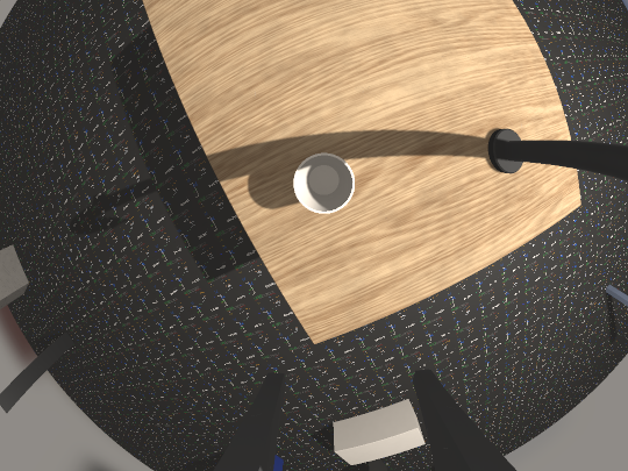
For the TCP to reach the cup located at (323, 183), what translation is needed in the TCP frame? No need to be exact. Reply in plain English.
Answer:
To get to the cup located at (323, 183): 1 cm left, 6 cm up and 36 cm forward.
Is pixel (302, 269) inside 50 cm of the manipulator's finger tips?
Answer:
Yep.
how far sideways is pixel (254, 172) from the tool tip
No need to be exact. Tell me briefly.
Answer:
13 cm left to line up with pixel (254, 172).
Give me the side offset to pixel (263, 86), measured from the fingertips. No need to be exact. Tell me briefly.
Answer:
About 12 cm left, I think.
